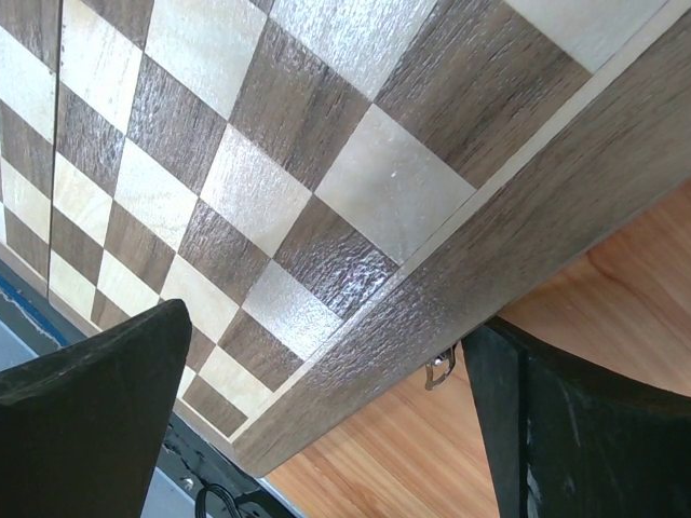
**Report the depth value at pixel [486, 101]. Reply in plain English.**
The distance from the camera to pixel [486, 101] is 9.8 centimetres.

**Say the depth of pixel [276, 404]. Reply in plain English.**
In camera coordinates, pixel [276, 404] has a depth of 18.4 centimetres.

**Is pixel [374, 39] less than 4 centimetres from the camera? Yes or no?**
no

